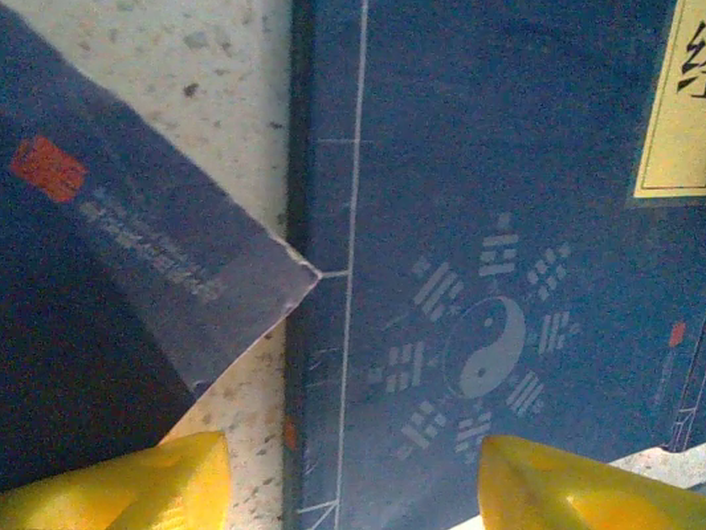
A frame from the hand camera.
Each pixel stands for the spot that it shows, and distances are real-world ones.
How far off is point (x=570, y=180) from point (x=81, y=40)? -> Around 9.5 cm, point to point.
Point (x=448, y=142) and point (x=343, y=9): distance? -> 2.9 cm or so.
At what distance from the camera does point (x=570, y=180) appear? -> It's 11.2 cm away.
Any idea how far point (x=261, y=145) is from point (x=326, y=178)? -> The distance is about 1.2 cm.
